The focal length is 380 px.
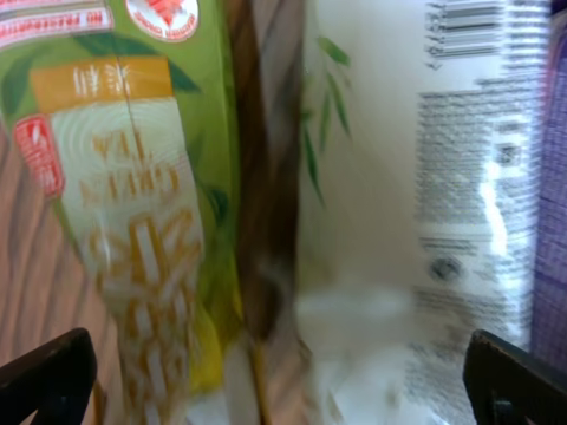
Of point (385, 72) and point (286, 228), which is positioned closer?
point (385, 72)

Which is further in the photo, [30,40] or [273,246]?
[273,246]

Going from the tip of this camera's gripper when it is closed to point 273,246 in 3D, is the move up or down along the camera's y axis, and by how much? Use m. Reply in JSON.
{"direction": "up", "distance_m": 0.022}

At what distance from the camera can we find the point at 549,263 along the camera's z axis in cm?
8.9

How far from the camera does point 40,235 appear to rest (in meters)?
0.140

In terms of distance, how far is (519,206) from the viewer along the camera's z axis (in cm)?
8.1

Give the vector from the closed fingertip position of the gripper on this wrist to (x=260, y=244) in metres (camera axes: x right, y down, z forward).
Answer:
(-0.007, -0.023, 0.044)

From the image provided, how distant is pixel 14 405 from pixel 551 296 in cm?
11.5

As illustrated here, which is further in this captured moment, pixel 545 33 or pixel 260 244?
pixel 260 244

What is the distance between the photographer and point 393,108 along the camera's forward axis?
8.0cm

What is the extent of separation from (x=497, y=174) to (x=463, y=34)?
28 mm

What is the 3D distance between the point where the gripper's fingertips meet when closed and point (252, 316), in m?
0.054

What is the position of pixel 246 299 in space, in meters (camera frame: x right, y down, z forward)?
(-0.014, 0.033, 0.145)

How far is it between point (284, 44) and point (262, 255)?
0.235ft

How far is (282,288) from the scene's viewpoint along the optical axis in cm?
14.3

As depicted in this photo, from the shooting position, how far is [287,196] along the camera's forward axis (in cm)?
13.3

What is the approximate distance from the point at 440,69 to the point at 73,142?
7.2 cm

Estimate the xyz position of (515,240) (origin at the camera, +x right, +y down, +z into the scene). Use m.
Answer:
(0.050, 0.006, 0.082)

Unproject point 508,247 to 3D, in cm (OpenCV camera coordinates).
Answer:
(4.8, 0.7, 8.2)

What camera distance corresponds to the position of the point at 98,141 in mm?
74

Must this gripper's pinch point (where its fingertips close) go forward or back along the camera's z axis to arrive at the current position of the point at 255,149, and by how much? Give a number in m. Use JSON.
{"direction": "forward", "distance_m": 0.033}

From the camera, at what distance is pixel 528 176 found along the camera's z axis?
79 mm

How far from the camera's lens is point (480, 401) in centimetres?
8.8

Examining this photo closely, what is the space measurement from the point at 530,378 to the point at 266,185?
0.089m

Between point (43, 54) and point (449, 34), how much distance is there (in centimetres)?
7.6
